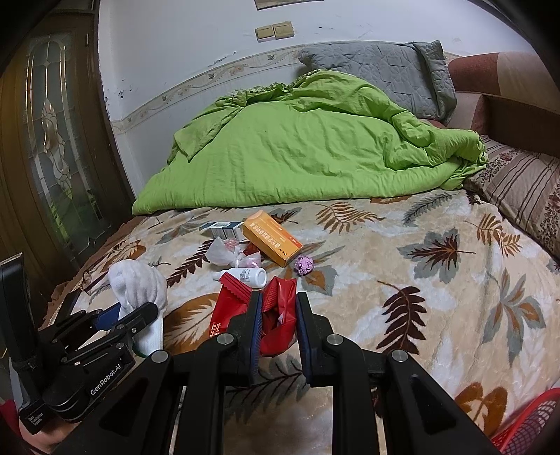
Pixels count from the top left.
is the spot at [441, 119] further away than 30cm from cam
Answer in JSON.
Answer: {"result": true}
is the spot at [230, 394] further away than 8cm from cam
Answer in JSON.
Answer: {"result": true}
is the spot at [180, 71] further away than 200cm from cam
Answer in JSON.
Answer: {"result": false}
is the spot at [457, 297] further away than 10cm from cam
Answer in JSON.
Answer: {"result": true}
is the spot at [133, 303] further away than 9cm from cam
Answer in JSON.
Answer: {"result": true}
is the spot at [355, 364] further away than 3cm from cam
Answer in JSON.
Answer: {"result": true}
